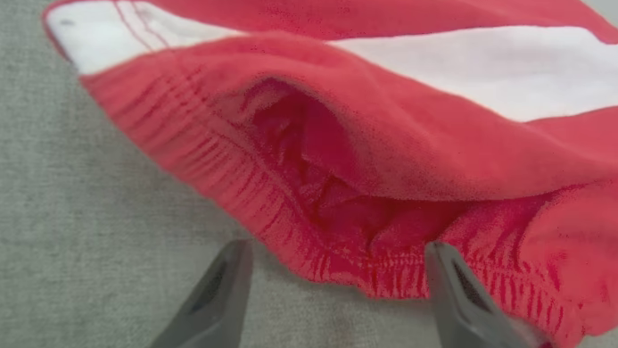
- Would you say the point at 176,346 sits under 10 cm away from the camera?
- Yes.
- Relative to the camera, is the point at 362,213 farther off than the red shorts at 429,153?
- Yes.
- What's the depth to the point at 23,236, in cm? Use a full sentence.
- The point at 23,236 sits 11.5 cm from the camera.
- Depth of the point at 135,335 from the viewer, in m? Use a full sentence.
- The point at 135,335 has a depth from the camera of 0.110 m.
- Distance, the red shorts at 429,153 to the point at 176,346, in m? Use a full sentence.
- Measured in 3D, the distance from the red shorts at 429,153 to the point at 176,346 is 0.076 m.
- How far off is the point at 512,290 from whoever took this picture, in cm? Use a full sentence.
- The distance from the camera to the point at 512,290 is 13.5 cm.
